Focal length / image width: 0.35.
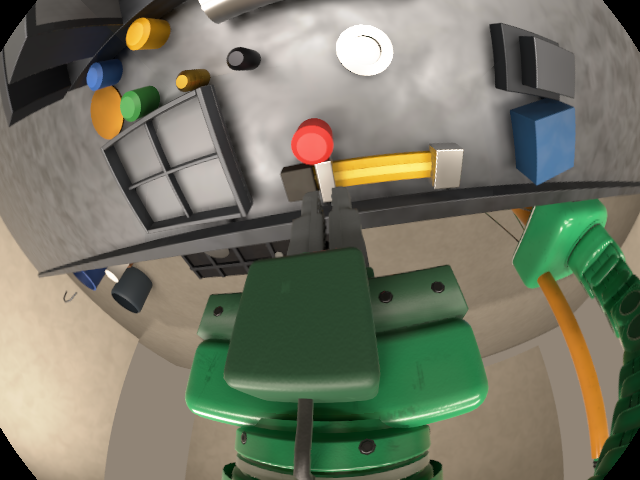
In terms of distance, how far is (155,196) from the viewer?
299 millimetres

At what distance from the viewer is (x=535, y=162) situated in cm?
18.6

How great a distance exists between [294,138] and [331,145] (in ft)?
0.127

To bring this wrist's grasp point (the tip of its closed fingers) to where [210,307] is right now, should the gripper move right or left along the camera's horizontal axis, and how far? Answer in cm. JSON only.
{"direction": "left", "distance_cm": 4.9}

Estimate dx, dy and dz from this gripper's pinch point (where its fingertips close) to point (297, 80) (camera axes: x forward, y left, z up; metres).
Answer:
(0.048, 0.031, 0.153)

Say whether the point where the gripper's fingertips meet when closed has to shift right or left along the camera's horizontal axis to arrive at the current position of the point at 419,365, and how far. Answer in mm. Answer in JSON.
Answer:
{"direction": "right", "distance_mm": 20}

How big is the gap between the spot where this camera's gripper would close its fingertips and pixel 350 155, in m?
0.140

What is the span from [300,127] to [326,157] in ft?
0.140

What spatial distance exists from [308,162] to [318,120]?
53 millimetres

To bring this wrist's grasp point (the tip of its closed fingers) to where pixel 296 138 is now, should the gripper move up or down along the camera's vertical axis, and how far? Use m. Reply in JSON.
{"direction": "up", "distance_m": 0.078}

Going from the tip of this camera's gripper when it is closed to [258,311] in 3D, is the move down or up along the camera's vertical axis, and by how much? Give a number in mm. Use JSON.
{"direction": "down", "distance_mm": 40}

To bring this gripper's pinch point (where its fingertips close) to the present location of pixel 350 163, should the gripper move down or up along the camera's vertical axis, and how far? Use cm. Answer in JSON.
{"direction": "up", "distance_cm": 7.0}

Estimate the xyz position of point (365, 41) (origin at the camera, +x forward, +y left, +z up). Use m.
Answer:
(0.169, -0.049, 0.213)

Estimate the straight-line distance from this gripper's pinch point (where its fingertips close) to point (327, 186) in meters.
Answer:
0.119

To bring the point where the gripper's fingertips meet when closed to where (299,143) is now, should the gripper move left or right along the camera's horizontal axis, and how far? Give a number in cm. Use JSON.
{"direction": "left", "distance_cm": 2.7}

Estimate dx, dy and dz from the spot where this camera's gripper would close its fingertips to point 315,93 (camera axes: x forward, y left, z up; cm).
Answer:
(5.8, 1.1, 14.1)

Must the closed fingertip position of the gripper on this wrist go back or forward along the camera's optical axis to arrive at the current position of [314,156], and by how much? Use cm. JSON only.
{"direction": "forward", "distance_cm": 6.4}

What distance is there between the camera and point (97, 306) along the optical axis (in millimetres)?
3044

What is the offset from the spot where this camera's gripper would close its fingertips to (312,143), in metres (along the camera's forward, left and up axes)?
(0.054, 0.014, 0.073)

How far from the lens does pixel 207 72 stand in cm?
18.7
